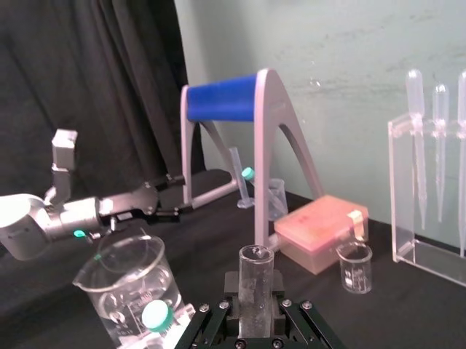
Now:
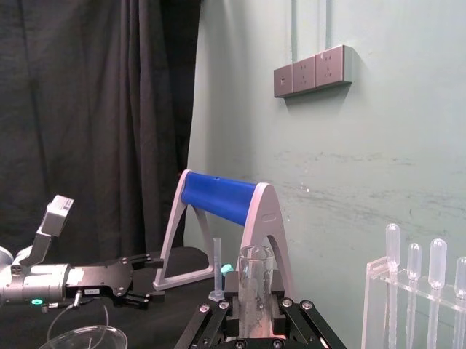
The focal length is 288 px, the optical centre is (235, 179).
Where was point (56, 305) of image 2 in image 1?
[98, 235]
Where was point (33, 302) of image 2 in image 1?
[75, 234]
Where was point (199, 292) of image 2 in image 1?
[228, 204]
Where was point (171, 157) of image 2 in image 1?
[170, 85]
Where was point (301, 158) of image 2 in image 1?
[306, 50]
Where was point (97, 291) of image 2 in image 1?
[130, 214]
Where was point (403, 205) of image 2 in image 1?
[425, 69]
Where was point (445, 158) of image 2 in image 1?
out of view
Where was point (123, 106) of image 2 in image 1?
[106, 42]
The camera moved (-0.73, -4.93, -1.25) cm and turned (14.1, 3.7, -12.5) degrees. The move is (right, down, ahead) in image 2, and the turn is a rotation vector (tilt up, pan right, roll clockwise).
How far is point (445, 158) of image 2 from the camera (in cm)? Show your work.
In image 1: out of view, so can't triangulate
Estimated depth ≈ 55.5 cm
